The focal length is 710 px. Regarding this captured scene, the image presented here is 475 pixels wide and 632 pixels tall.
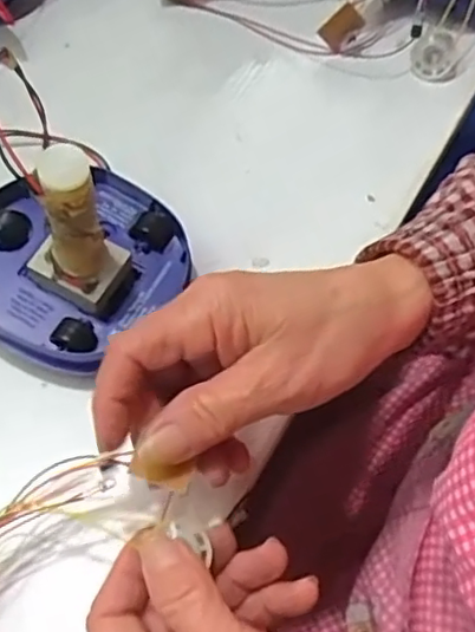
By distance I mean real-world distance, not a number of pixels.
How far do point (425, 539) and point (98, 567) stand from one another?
0.590ft

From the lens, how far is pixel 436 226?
0.307m

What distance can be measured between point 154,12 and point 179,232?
7.44 inches

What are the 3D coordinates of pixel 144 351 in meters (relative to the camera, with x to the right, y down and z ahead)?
(-0.036, 0.014, 0.270)

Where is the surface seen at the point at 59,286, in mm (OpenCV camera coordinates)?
(-88, -13, 344)

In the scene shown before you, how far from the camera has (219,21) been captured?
478 millimetres

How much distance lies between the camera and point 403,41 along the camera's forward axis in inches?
18.73

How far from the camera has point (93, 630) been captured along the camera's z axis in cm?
25.1

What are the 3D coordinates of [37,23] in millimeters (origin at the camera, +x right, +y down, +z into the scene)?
(-130, -186, 467)

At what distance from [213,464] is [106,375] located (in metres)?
0.059

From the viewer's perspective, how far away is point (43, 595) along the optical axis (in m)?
0.293

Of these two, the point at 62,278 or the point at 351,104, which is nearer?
the point at 62,278

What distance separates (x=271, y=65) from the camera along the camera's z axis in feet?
1.510

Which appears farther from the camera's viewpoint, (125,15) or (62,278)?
(125,15)

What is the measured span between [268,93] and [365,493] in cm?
27.9

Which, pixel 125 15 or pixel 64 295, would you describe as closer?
pixel 64 295

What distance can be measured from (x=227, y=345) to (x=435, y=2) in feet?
0.991

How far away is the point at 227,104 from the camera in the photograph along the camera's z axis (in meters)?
0.448

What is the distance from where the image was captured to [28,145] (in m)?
0.419

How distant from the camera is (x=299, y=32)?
47.4 cm

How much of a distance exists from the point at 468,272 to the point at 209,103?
218 mm
